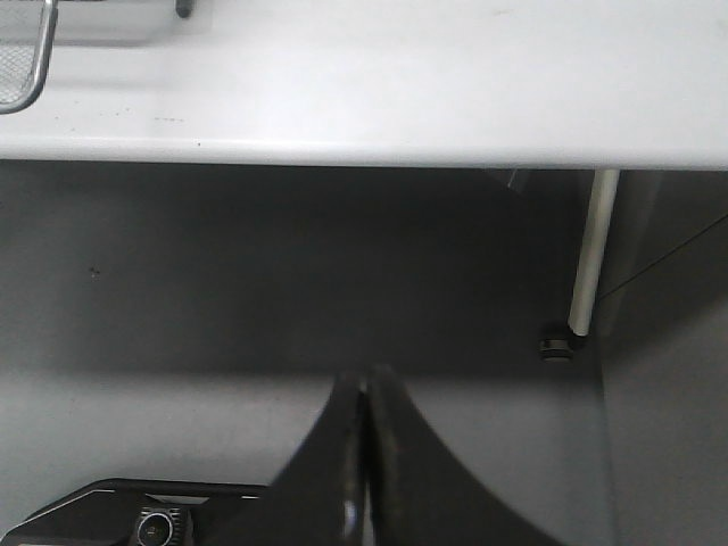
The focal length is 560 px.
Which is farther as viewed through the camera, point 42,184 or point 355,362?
point 42,184

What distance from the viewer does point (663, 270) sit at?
0.745 metres

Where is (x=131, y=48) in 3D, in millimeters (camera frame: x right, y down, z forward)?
(-173, -159, 426)

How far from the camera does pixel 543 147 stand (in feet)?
1.319

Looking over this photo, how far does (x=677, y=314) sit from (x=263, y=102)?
589mm

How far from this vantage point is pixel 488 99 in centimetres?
41.4

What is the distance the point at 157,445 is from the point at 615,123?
932mm

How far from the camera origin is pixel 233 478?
1006mm

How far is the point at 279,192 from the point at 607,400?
0.735m

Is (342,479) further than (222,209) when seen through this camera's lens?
No

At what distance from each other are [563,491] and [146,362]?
0.794 m

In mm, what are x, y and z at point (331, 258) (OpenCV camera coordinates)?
(-59, -2, 1133)

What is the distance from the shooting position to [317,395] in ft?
3.450

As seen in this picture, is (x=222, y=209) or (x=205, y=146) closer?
(x=205, y=146)

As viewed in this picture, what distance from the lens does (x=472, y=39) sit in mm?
432

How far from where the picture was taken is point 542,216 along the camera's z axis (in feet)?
3.808

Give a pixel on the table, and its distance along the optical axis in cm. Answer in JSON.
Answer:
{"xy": [375, 102], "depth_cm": 41.2}

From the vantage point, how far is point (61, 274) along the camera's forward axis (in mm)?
1130
